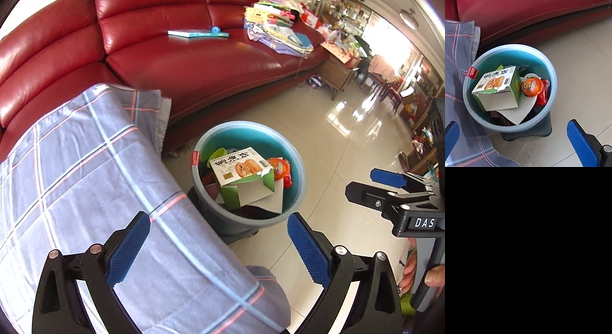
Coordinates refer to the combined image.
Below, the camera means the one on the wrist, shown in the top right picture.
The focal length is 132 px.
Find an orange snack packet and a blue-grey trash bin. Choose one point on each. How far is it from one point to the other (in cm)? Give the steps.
Orange snack packet: at (532, 86), depth: about 30.2 cm
Blue-grey trash bin: at (549, 71), depth: about 30.9 cm
Difference across the image: about 5.6 cm
Depth difference = 30.9 - 30.2 = 0.7 cm
Straight-line distance = sqrt(difference across the image^2 + depth difference^2) = sqrt(5.6^2 + 0.7^2) = 5.6 cm
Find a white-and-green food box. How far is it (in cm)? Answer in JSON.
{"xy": [500, 86], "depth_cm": 27.1}
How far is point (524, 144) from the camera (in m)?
0.631
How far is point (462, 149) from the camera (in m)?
0.238
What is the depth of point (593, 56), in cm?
78.1
